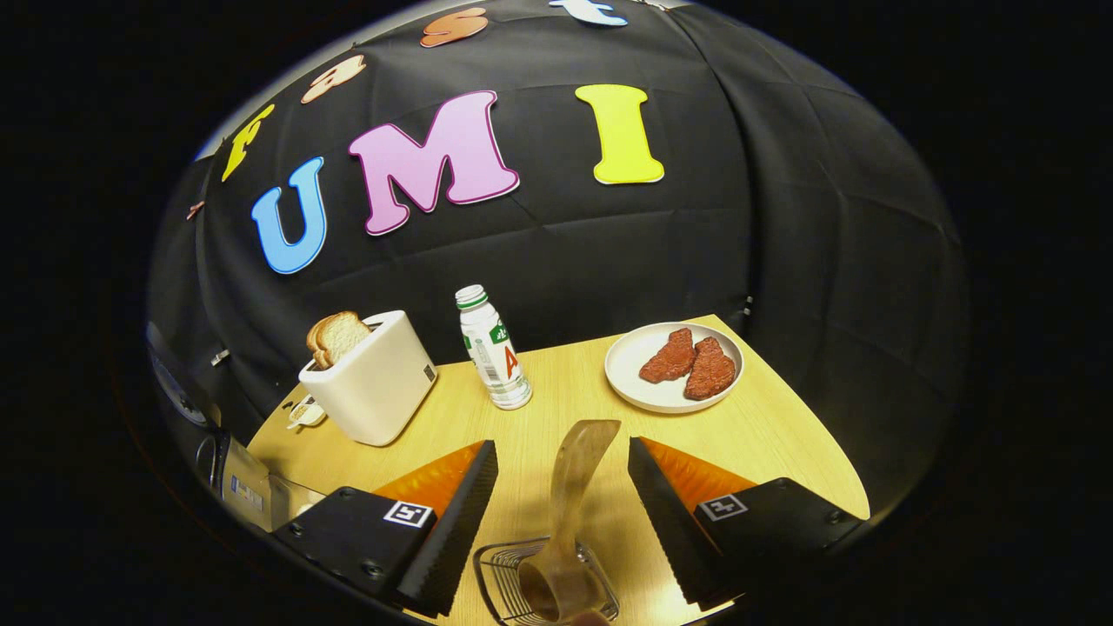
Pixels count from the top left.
What gripper opening do I need for the small bottle located at column 492, row 353 (centimetres)? Roughly is fine.

6 cm, roughly.

Give the depth of the plate located at column 628, row 382 relative to the camera. (Unit: centimetres) Roughly is fine.

Approximately 38 cm.

Give an estimate of the distance between the small bottle located at column 492, row 353 and the white toaster located at column 374, row 382. (Unit: centimetres) Roughly is fine.

Just about 20 cm.

From the camera, how far is the small bottle located at column 492, row 353 (centimetres)? Roughly is fine.

Its depth is about 35 cm.

